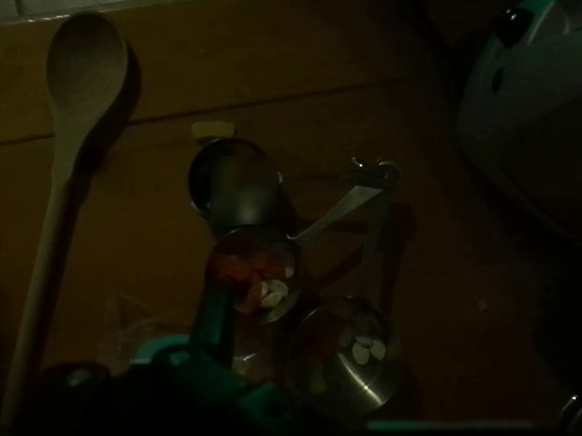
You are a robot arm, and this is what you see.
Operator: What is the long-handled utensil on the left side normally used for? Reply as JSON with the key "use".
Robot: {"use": "stirring or mixing food"}
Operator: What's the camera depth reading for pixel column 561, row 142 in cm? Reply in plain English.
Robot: The z-distance from the camera to pixel column 561, row 142 is 34.4cm.
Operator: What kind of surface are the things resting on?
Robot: A brown wooden surface
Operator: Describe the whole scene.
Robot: In a dimly lit view from above, a wooden spoon lies on the left and three small round metal cups sit near the middle, two of them holding pale, flat, seed-like pieces. One of those cups also holds reddish-orange pieces. A dark and green gripper reaches in from the bottom, and part of a rounded, light-coloured object shows at the upper right.
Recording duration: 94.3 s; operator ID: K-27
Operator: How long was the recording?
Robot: 94.3 s
